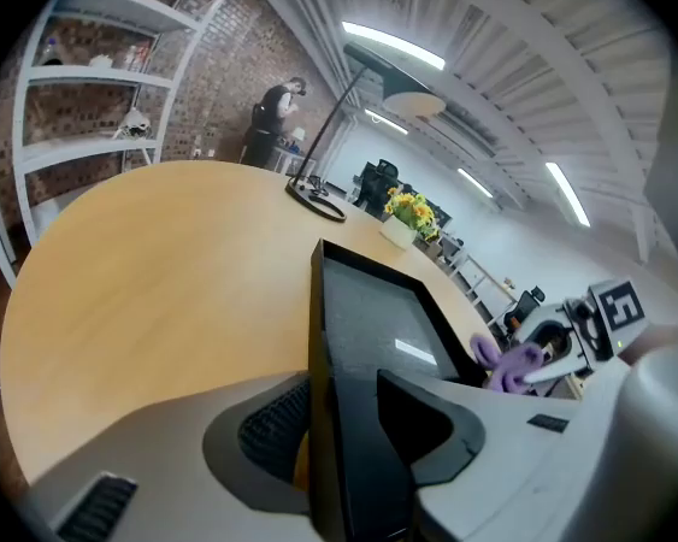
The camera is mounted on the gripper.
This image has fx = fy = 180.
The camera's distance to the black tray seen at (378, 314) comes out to 9.3 inches.
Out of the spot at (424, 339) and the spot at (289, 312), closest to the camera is the spot at (289, 312).
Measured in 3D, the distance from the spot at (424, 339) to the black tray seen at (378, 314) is 3.1 inches.
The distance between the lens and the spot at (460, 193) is 171.0 inches.
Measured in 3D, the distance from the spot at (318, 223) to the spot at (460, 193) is 222.6 inches.
